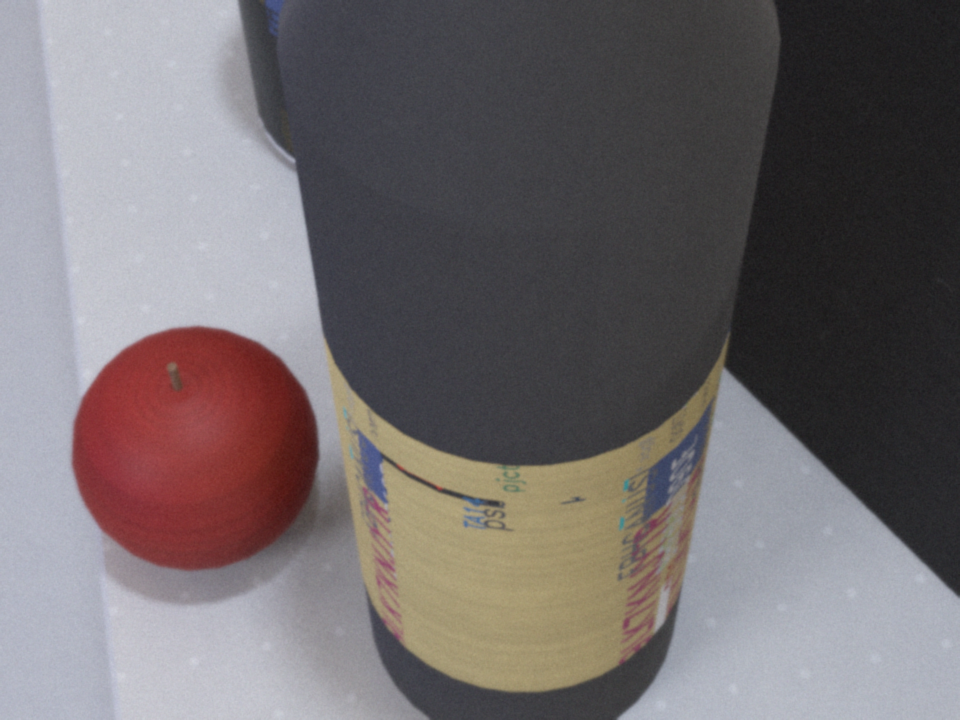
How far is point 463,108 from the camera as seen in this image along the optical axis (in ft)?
0.887

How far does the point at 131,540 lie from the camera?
0.470m

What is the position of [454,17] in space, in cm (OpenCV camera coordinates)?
(-0.4, -5.2, 26.4)

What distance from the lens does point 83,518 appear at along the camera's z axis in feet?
4.246

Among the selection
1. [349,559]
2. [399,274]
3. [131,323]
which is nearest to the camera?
[399,274]

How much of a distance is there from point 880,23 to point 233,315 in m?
0.246

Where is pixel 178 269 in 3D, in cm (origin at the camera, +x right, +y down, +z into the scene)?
(-9.9, -3.0, 56.4)

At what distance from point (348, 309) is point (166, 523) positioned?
0.157m

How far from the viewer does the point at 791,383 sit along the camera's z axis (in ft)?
1.669

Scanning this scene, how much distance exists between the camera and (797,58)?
41.8 centimetres

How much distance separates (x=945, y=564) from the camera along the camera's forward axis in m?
0.491

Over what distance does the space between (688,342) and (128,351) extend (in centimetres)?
20.3

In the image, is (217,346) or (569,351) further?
(217,346)

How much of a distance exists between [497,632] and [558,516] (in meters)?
0.060

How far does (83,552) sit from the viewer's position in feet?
4.194

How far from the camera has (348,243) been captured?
0.305 metres

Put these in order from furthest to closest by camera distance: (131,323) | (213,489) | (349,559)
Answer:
(131,323) → (349,559) → (213,489)

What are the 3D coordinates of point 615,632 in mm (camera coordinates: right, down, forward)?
(33, 67, 423)

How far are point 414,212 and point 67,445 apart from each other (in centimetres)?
109.5

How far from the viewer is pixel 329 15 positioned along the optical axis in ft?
0.925

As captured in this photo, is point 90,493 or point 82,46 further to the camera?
point 82,46

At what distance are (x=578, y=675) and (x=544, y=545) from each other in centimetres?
7.6

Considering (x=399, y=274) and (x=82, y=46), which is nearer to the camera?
(x=399, y=274)
